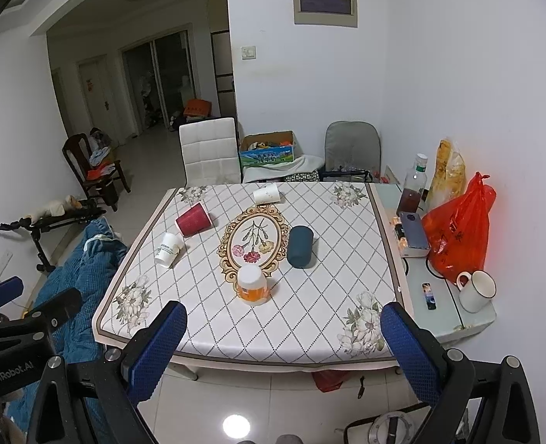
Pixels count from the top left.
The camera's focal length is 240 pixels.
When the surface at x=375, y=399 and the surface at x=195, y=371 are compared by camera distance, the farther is the surface at x=195, y=371.
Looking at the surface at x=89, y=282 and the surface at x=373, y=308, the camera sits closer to the surface at x=373, y=308.
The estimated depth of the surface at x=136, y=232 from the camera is 190.9 centimeters.
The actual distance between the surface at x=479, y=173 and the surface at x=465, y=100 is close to 29.0 centimeters.
